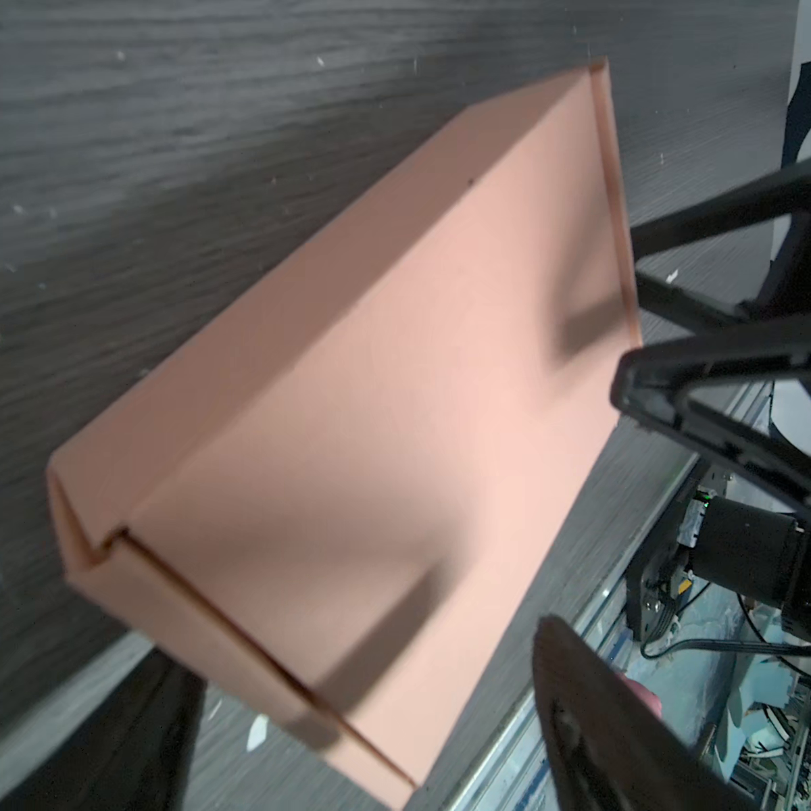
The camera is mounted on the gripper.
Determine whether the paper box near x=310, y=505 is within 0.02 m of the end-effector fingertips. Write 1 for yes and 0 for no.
0
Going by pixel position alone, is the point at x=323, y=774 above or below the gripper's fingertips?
below
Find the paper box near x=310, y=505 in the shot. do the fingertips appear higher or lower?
lower
